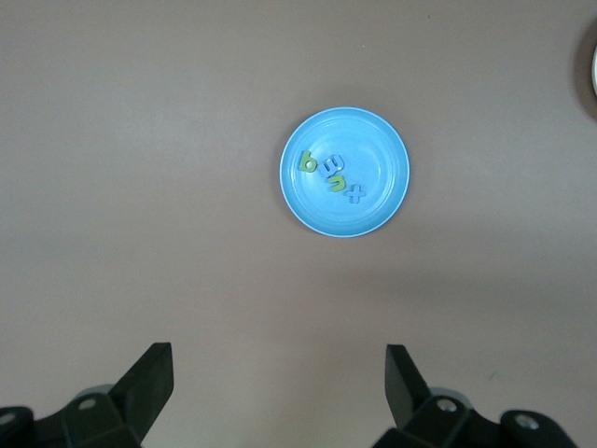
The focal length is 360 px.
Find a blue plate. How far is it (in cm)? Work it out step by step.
Position in the image: (345, 170)
Opposite edges: (280, 172), (409, 172)
Size in pixels = 409 − 280 = 129 px
Physical size ≈ 19.9 cm
Distance from the camera = focal length × physical size ÷ size in pixels = 360 × 19.9 ÷ 129 = 55.5 cm
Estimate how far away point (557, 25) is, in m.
0.543
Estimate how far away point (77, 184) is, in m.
0.594
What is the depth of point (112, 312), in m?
0.625
